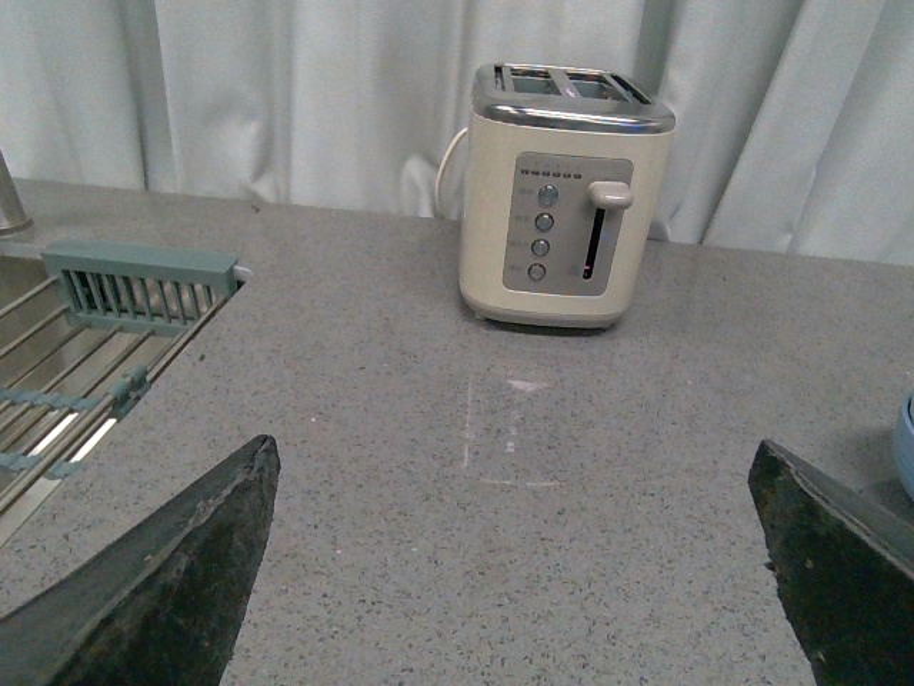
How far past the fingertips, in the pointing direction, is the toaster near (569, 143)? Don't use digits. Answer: three hundred thirty-seven millimetres
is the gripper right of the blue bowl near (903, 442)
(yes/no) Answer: no
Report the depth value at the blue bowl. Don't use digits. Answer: three hundred forty-seven millimetres
